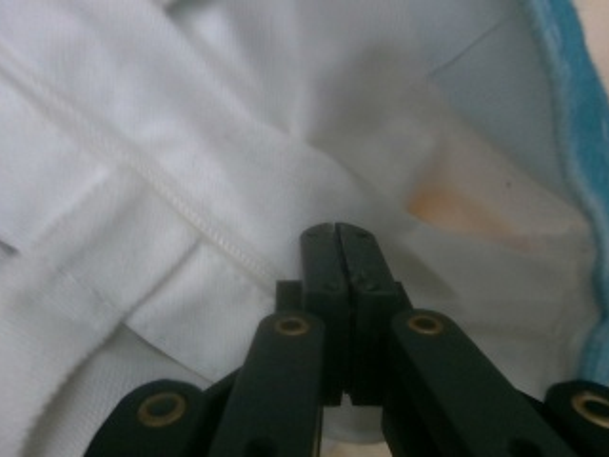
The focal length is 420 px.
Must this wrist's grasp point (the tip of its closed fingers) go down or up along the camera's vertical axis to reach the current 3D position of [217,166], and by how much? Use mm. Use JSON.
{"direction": "up", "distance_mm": 32}

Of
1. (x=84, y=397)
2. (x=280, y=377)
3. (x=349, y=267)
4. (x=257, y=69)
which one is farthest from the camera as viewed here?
(x=257, y=69)

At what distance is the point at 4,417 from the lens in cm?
14.6

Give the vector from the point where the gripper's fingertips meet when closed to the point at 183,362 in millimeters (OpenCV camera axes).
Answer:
(-52, 44, 43)

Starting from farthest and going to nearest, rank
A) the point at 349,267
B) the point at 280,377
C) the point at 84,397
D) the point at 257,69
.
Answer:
the point at 257,69 > the point at 84,397 > the point at 349,267 > the point at 280,377

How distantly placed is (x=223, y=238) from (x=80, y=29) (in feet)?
0.368

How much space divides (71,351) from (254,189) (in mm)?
95

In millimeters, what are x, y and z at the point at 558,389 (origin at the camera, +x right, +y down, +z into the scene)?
(36, 23, 59)

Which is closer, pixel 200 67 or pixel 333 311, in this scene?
pixel 333 311

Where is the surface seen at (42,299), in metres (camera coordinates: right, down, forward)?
(-0.101, 0.028, 0.157)

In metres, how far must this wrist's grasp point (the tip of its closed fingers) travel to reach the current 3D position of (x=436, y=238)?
0.078

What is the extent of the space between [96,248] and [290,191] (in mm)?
80

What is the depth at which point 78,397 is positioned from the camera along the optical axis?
153mm

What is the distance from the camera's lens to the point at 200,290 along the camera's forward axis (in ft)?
0.523

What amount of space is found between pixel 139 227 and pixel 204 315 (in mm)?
43

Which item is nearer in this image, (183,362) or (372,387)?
(372,387)

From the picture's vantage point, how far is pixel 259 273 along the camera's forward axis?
160 mm

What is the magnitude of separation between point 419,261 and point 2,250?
6.81 inches

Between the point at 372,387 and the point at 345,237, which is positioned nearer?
the point at 372,387

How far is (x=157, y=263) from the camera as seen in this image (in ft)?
0.519

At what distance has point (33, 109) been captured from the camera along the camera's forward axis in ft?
0.564

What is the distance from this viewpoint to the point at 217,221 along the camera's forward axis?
0.163 m

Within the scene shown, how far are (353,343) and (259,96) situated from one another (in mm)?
134

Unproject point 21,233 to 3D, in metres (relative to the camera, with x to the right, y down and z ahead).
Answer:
(-0.114, 0.002, 0.163)

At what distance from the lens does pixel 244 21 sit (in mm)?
181

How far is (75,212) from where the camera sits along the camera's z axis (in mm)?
162

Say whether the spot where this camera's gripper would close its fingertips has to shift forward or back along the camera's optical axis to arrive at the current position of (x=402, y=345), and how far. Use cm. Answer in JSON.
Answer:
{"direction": "back", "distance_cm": 4.8}
